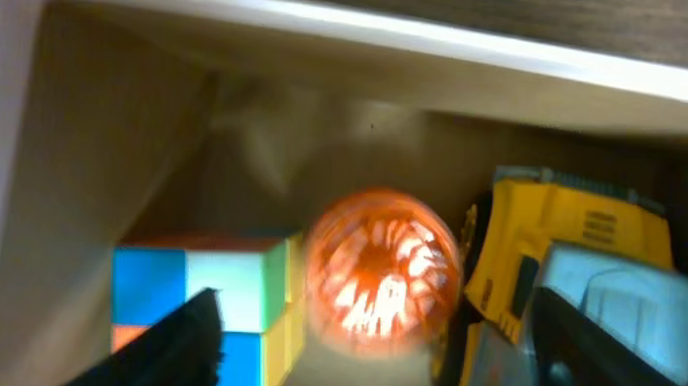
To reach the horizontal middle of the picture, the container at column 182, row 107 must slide right.
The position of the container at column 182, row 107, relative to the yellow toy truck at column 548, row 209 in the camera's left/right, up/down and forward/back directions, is 0.12 meters left, 0.03 meters up and 0.04 meters forward.
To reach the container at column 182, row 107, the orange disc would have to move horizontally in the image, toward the left.
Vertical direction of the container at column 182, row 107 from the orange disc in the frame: up
